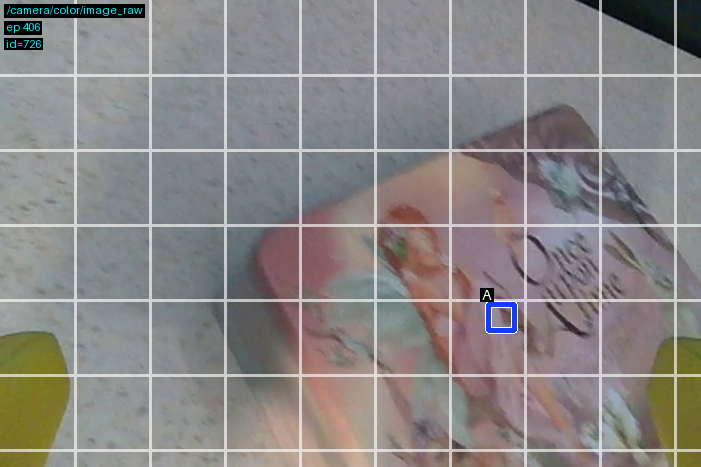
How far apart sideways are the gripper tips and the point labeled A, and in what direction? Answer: About 6.8 cm to the right, I think.
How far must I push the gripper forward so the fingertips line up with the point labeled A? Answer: 14.6 cm or so.
